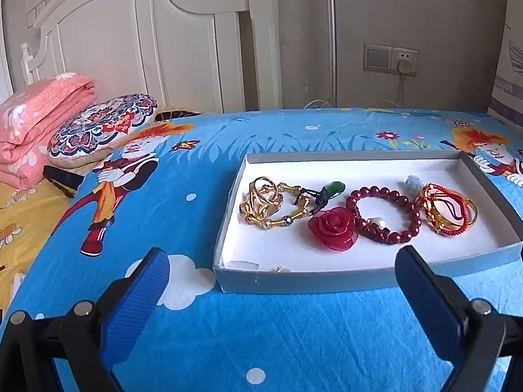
Which half of the photo could be discarded by mistake without losing the part of the white headboard seen at (141, 41), left or right?

right

Which way should I slide the picture under the crop box to centre the white headboard seen at (141, 41), right or left?

right

If the camera pans right, does the patterned cushion seen at (105, 123) leave the frame later or earlier than whatever is at the centre right now?

earlier

